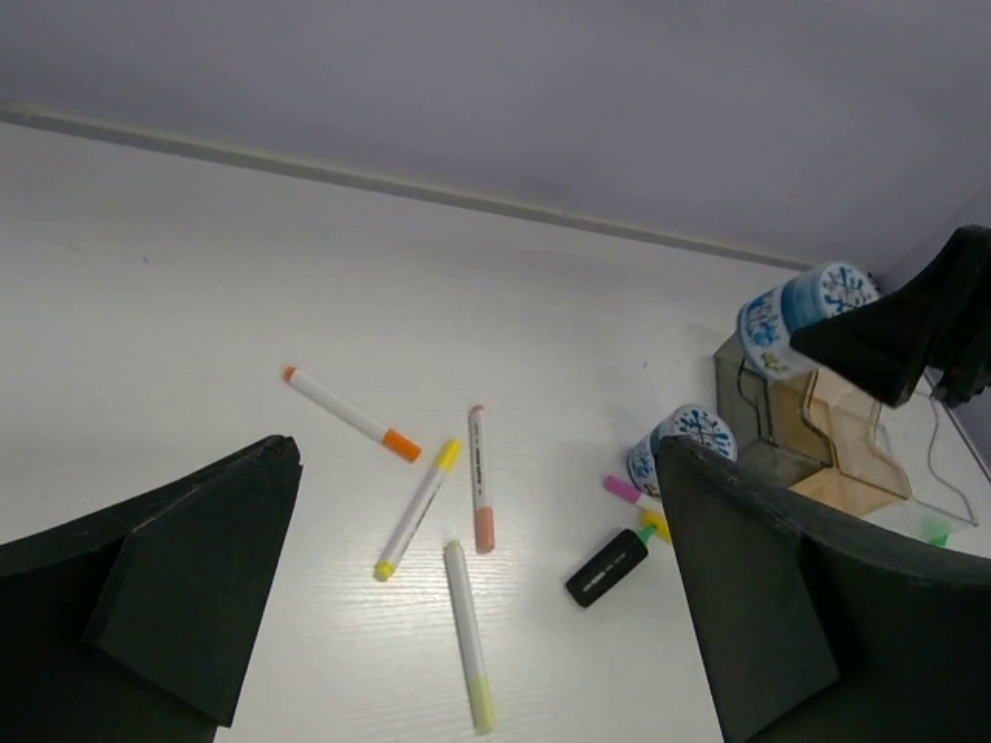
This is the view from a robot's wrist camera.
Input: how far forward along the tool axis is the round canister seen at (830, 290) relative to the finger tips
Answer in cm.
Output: 19.3
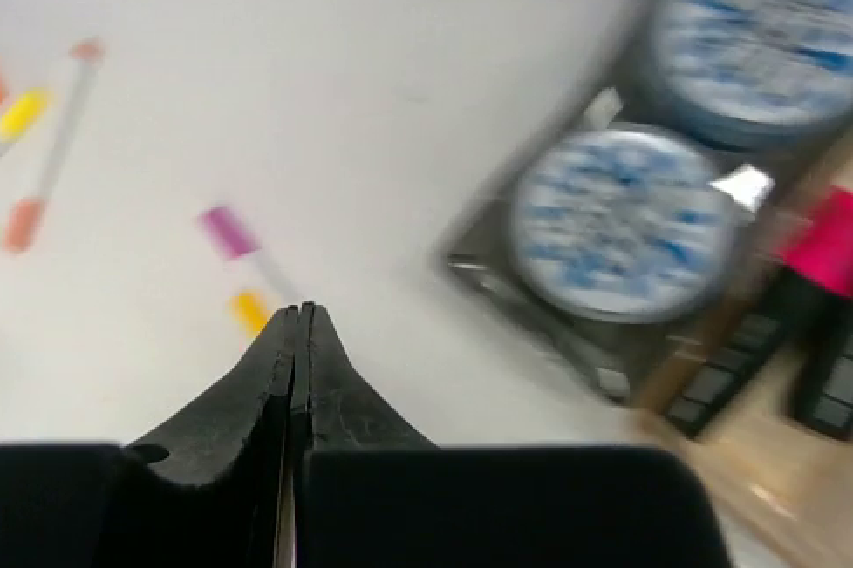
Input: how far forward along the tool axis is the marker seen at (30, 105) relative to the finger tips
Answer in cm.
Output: 22.9
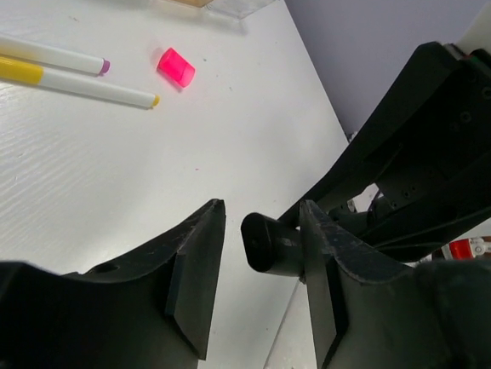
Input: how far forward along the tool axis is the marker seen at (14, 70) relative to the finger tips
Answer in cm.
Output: 9.3
